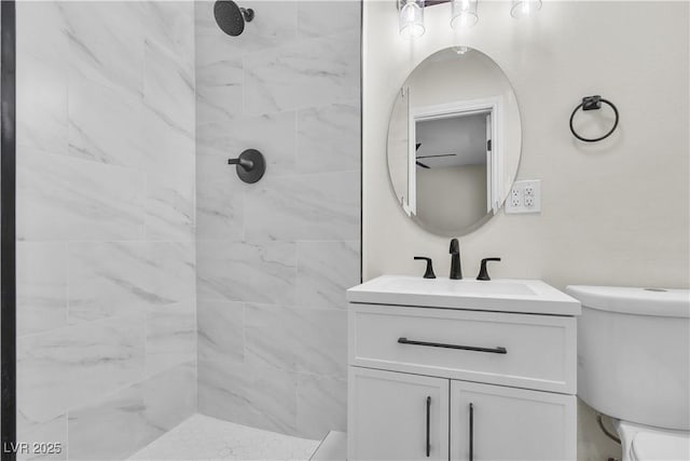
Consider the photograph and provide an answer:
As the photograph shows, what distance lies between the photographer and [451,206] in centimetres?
139

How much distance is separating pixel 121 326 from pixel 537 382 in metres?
1.48

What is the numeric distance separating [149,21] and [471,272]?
1.74m

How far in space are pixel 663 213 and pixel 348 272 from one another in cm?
112

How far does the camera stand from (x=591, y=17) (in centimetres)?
124

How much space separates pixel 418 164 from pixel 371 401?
903 mm

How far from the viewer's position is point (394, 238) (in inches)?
57.7

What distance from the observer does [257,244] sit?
164 centimetres

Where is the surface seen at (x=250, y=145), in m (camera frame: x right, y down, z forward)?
(-0.45, -0.40, 1.66)

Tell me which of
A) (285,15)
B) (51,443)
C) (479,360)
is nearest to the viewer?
(479,360)

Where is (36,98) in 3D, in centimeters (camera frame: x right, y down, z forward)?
(-100, -42, 112)

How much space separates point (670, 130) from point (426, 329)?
1.06 m

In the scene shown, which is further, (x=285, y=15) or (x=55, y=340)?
(x=285, y=15)

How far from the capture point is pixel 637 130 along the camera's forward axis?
119cm

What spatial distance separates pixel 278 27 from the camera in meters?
1.61

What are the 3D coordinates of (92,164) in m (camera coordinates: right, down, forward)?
(-0.94, -0.24, 1.30)

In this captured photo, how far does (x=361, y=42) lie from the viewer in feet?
4.81

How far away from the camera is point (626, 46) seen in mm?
1202

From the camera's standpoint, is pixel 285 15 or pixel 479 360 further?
pixel 285 15

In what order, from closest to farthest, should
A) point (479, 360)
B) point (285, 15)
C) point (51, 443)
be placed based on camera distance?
point (479, 360)
point (51, 443)
point (285, 15)

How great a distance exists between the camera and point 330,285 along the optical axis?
4.99ft

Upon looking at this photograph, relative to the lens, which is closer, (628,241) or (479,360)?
(479,360)

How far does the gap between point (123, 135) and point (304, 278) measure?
946mm
